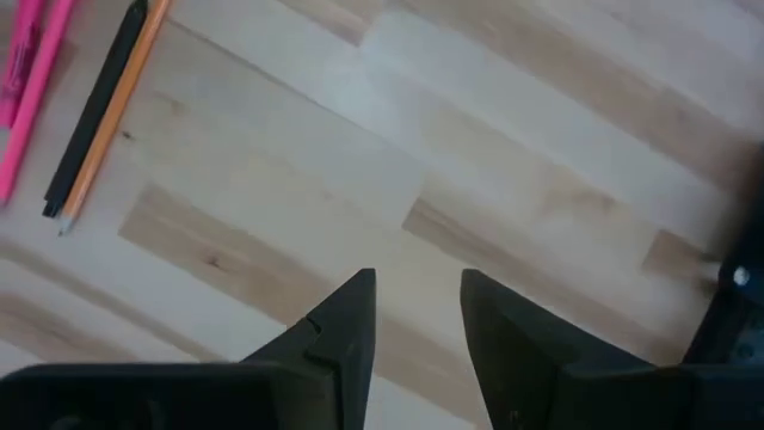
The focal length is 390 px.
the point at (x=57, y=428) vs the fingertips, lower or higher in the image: lower
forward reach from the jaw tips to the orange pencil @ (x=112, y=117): 14.5 centimeters
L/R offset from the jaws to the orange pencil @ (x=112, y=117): left: 17.6 centimeters
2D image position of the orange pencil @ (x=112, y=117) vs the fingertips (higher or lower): higher
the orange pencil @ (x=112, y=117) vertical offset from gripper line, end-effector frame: up: 3.0 centimeters
